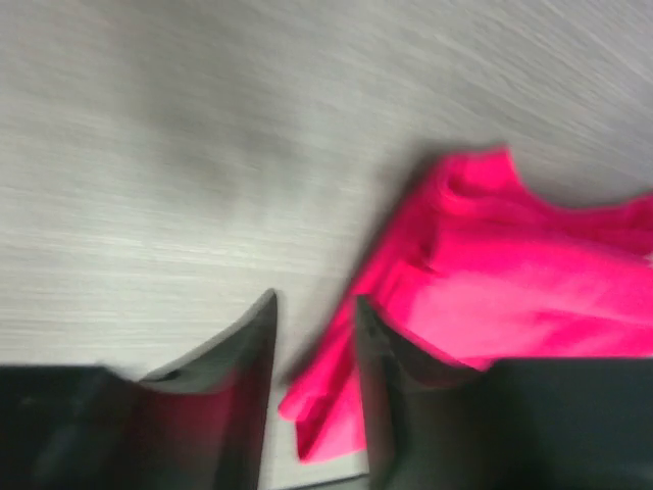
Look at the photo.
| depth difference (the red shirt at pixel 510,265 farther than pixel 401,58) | 0.04 meters |
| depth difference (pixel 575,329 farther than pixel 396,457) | 0.20 meters |
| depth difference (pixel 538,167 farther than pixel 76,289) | 0.04 meters |
